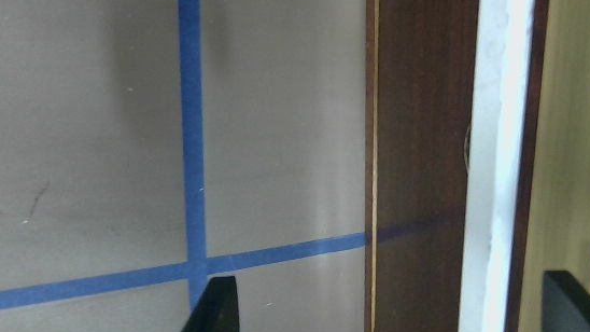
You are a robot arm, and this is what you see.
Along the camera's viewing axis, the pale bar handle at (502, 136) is 5.2 inches out.
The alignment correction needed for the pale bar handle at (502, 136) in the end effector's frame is 1.1 inches right and 2.1 inches up.
